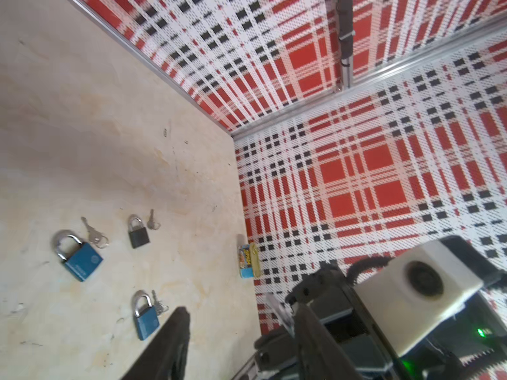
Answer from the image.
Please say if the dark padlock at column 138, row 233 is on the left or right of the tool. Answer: For the dark padlock at column 138, row 233, it's left.
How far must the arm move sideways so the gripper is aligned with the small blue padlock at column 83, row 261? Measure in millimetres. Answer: It comes to 211 millimetres left.
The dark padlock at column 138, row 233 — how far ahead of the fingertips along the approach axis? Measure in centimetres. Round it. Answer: Approximately 26 centimetres.
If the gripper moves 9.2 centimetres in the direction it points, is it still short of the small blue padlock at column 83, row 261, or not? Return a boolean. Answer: True
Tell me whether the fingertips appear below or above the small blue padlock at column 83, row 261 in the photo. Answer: In the photo, the fingertips are below the small blue padlock at column 83, row 261.
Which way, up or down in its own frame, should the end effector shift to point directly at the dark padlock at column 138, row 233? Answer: Shift down.
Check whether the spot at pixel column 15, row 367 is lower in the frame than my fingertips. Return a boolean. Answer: True.
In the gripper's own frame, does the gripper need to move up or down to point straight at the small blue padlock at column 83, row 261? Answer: Move the gripper down.
